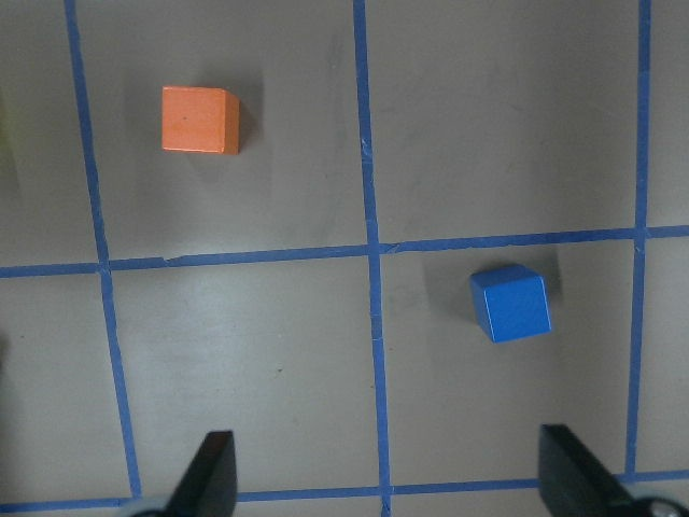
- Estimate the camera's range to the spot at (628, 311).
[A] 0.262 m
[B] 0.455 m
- B
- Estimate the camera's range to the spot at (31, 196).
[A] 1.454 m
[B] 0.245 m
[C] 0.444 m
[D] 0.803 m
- C
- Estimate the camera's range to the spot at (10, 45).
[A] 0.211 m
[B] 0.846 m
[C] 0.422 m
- C
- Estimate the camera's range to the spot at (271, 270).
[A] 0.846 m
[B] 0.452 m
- B
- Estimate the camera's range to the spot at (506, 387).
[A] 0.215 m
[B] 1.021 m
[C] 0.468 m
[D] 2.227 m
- C
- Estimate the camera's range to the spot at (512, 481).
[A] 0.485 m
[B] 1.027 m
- A
